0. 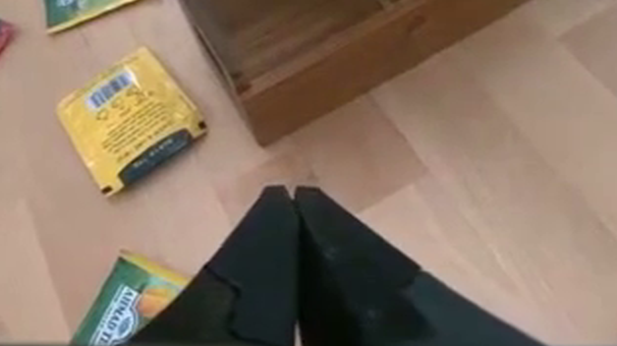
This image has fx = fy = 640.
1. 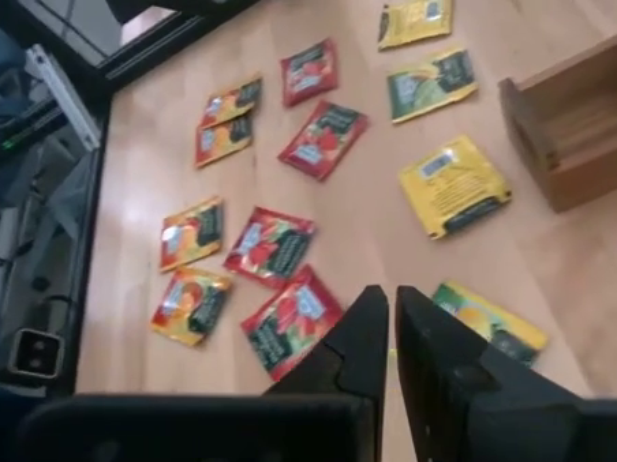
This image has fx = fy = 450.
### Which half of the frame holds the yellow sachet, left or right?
right

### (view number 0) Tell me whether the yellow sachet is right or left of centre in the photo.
left

